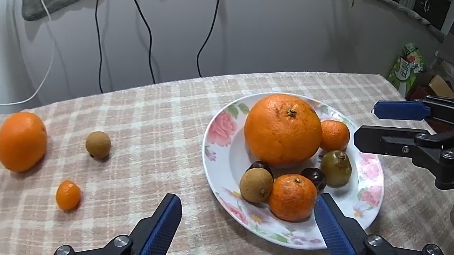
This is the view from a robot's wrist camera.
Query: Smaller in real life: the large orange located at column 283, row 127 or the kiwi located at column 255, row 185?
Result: kiwi
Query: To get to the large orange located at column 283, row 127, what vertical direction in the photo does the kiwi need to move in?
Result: up
